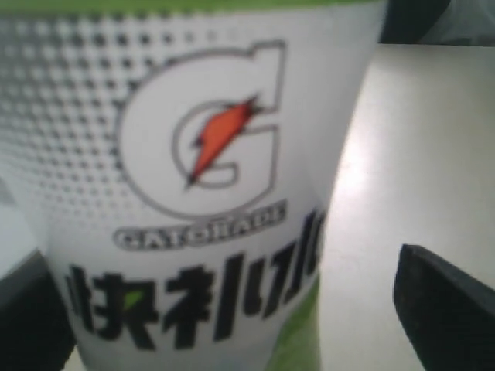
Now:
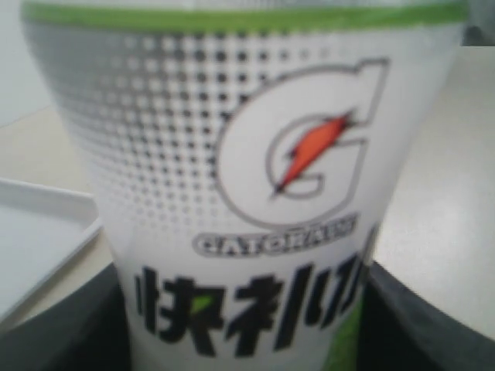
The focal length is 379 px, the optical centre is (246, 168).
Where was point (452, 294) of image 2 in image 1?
hidden
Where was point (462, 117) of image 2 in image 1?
[437, 116]
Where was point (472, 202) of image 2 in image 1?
[445, 198]
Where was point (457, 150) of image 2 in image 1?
[432, 148]
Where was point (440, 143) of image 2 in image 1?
[416, 141]
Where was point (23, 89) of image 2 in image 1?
out of view
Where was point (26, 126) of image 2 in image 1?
out of view
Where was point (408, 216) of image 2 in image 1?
[383, 212]
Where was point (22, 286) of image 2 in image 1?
out of view
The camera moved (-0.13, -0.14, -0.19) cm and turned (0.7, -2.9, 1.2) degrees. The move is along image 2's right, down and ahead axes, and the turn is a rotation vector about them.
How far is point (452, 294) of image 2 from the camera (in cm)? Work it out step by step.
In image 1: hidden, so can't triangulate
Depth ≈ 18.3 cm
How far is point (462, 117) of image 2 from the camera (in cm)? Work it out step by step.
In image 1: (437, 116)
Lens distortion: small
Without the rotation = (437, 116) rotated by (-0.7, 2.9, -1.2) degrees = (460, 115)
Parallax in x = 460 - 462 = -2 px, too small to triangulate
Depth ≈ 36.5 cm
